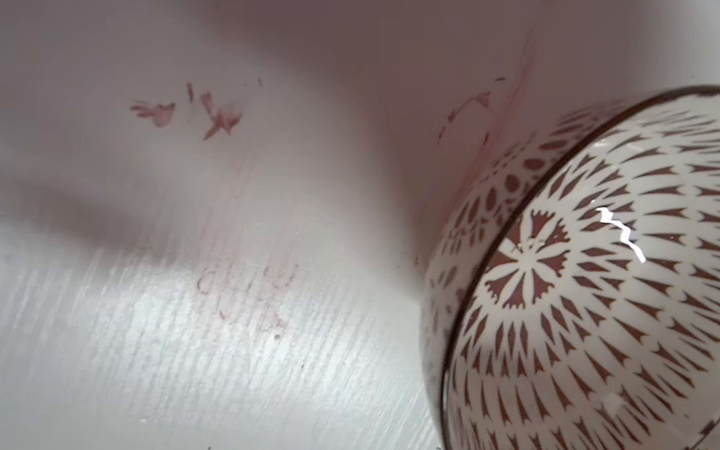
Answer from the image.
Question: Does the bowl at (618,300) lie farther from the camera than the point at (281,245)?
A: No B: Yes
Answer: B

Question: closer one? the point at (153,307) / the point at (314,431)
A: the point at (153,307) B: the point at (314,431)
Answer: A

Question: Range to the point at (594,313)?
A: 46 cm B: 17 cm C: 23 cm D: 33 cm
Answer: B

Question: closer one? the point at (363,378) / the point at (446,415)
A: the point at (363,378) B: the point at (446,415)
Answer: B

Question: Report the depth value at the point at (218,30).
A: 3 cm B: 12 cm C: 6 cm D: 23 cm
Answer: B

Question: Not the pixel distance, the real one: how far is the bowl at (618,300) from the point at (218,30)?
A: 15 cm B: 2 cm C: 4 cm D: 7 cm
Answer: A

